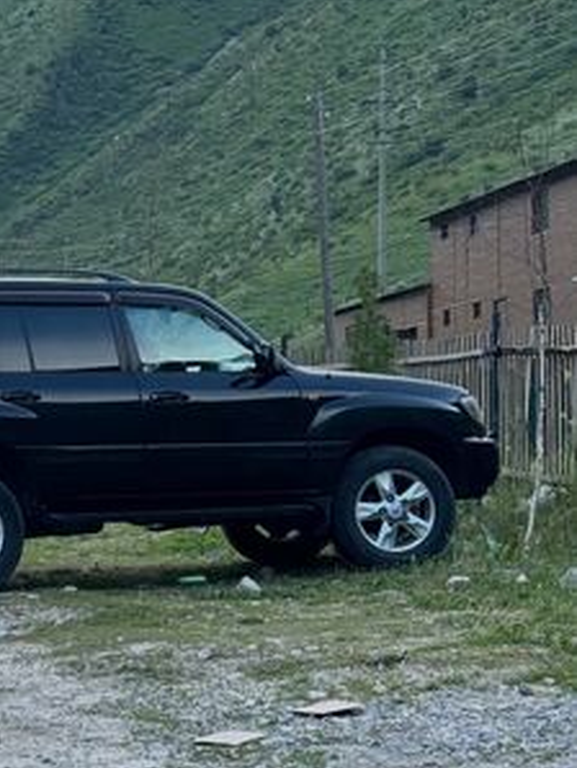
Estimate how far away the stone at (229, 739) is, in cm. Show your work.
Opposite edges: (194, 740), (262, 740)
True size ≈ 27.2 cm
Apparent size = 262 − 194 = 68 px
Focal length ≈ 2360 px
Distance from the camera = focal length × true size / apparent size = 2360 × 27.2 / 68 = 944.0 cm
